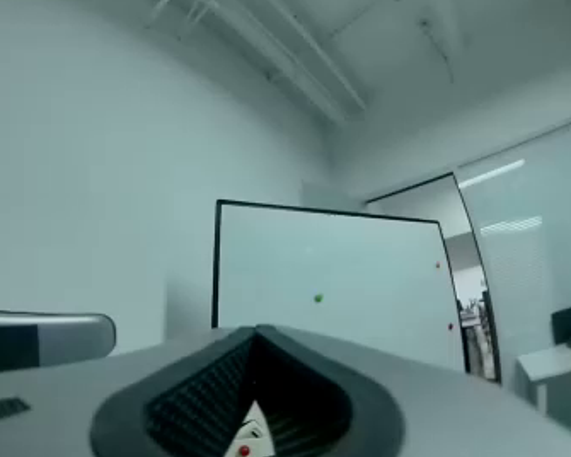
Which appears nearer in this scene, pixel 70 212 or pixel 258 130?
pixel 70 212

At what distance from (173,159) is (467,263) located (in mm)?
2379

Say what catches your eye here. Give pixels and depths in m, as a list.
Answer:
- magnet (319, 299): 0.936 m
- whiteboard (333, 268): 1.002 m

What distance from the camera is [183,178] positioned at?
123.1 centimetres

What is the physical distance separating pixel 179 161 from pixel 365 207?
201.6 cm

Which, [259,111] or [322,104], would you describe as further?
[322,104]

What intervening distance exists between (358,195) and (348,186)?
164mm

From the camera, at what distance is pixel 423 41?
2.101 meters

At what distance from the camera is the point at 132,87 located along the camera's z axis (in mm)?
1049

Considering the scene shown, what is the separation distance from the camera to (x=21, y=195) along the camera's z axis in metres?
0.605

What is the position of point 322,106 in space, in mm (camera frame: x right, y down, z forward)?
(411, -1258, 2498)

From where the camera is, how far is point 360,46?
7.048ft

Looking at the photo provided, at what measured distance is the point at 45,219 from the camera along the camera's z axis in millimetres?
669

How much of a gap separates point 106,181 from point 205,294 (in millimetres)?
669

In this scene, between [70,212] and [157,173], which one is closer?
[70,212]

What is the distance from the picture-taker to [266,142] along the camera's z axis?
6.465 feet

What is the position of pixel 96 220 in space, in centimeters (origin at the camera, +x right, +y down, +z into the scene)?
(-71.3, -1.3, 83.0)

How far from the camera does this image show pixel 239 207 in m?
0.935
